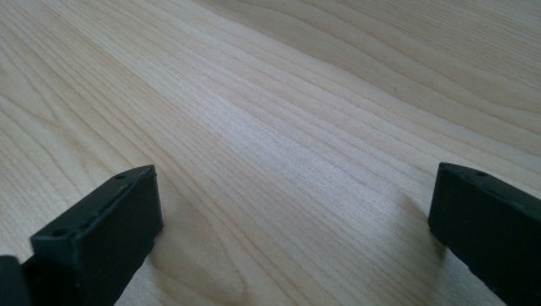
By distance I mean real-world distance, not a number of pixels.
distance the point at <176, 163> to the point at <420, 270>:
9.5 cm.
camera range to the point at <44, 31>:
14.0 cm.
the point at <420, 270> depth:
9.2 cm.
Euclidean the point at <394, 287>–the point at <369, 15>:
13.1 cm.
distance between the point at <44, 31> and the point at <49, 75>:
3.2 cm.
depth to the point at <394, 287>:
8.9 cm.
